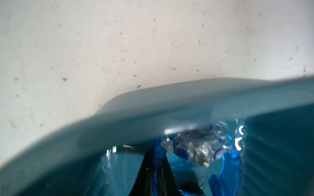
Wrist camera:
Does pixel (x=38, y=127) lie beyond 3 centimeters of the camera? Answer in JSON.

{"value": true}

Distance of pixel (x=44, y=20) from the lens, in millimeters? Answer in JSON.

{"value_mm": 64}

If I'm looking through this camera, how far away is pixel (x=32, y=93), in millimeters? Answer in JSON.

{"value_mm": 73}

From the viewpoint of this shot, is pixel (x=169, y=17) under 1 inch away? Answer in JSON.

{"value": false}

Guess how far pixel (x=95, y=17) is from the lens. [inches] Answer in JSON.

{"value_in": 2.7}

